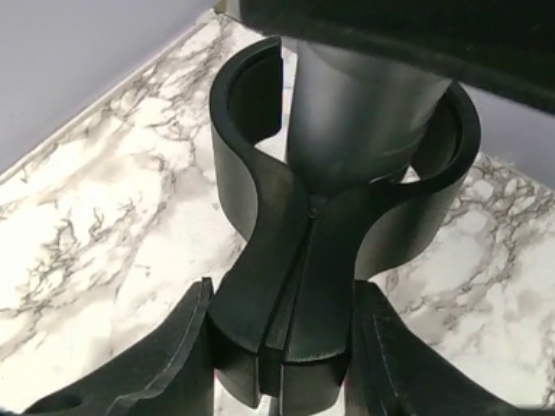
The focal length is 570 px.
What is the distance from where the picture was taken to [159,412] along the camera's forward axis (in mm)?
76

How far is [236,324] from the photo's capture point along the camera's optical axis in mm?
126

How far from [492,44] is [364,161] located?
0.213 ft

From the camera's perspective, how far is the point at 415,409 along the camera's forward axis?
0.070 metres

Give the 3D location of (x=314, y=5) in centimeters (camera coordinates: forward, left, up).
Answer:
(8.8, -0.6, 3.1)

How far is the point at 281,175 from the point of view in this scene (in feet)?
0.495

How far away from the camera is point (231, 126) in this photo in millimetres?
162

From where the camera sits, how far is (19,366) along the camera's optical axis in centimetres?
43.5

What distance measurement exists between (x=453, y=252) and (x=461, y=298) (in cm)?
4.7

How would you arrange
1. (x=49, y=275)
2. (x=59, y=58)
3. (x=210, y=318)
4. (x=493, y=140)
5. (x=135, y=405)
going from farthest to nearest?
(x=493, y=140) → (x=59, y=58) → (x=49, y=275) → (x=210, y=318) → (x=135, y=405)

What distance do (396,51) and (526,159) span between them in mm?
577

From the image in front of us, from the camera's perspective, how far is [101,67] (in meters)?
0.589

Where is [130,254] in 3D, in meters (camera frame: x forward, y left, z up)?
(0.495, 0.125, -0.041)

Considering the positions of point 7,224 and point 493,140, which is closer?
point 7,224

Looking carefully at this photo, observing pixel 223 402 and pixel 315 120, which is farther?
pixel 223 402

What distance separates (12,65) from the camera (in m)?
0.496

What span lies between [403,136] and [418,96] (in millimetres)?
15

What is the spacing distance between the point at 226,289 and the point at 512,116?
530mm

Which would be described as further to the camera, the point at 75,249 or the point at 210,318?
the point at 75,249

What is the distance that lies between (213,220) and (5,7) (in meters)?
0.236

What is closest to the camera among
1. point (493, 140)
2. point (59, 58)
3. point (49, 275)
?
point (49, 275)

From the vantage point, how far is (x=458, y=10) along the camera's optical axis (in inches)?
3.13

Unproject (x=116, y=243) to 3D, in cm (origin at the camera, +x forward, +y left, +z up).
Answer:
(50.0, 13.9, -3.1)
